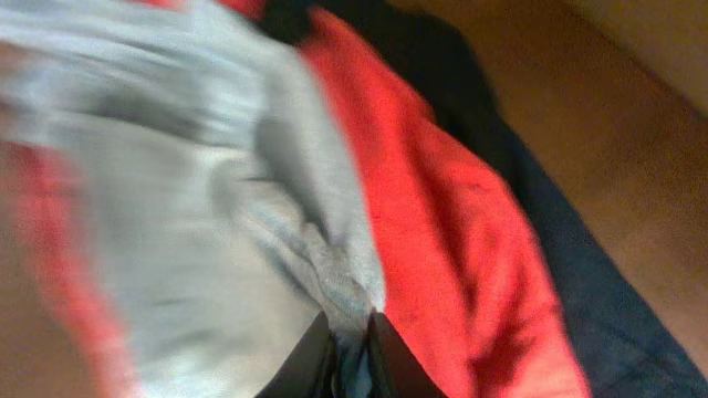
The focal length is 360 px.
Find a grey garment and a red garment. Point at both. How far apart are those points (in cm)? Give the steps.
Grey garment: pixel (170, 98), depth ≈ 24.7 cm
Red garment: pixel (472, 311), depth ≈ 17.6 cm
Gap in the image plane ≈ 22.2 cm
Depth gap = 24.7 - 17.6 = 7.1 cm
Distance = √(gap in the image plane² + depth gap²) = √(22.2² + 7.1²) = 23.3 cm
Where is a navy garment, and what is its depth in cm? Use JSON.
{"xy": [637, 365], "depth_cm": 17.0}
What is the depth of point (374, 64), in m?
0.225
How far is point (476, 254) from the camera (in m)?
0.180
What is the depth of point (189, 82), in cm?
24.8
